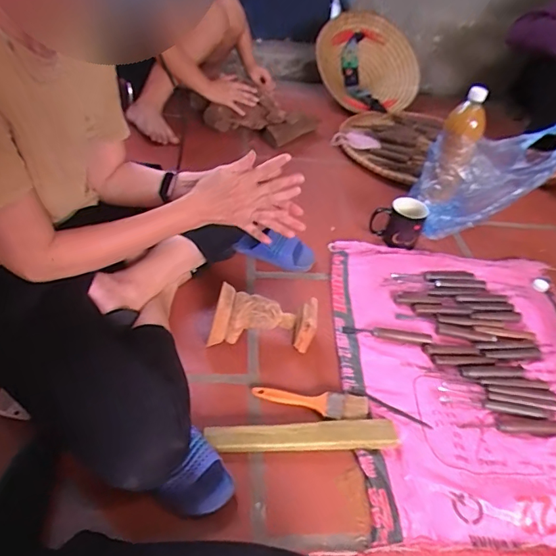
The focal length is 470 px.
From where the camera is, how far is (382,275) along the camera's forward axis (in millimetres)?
966

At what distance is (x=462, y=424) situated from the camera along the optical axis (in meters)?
0.733

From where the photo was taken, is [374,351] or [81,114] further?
[374,351]

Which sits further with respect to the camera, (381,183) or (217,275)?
(381,183)

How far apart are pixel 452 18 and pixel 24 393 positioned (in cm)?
167.7

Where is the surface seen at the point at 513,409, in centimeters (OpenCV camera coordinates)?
(38.5, 21.5, 76.2)

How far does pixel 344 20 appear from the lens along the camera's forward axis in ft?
5.060

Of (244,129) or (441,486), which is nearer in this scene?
(441,486)

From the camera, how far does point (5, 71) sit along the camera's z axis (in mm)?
546

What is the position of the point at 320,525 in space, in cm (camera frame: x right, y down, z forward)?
(5.6, 32.6, 61.4)

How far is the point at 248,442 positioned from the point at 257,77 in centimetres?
108.4

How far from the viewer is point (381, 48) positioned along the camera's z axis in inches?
62.12

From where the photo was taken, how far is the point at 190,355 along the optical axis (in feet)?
2.590

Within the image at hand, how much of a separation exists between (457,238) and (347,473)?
2.095 feet

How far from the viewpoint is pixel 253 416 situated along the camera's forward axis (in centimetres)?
71.2

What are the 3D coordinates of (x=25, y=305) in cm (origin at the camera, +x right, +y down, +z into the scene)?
(-36.2, 4.0, 66.8)

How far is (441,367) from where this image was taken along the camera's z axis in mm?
813

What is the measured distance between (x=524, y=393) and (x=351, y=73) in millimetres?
1270

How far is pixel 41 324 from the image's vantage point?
683 mm

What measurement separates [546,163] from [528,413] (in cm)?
52.9

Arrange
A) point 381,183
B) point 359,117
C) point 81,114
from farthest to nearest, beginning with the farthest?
point 359,117, point 381,183, point 81,114

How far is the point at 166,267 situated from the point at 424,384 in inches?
19.04

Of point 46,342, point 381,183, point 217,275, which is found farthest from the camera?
point 381,183
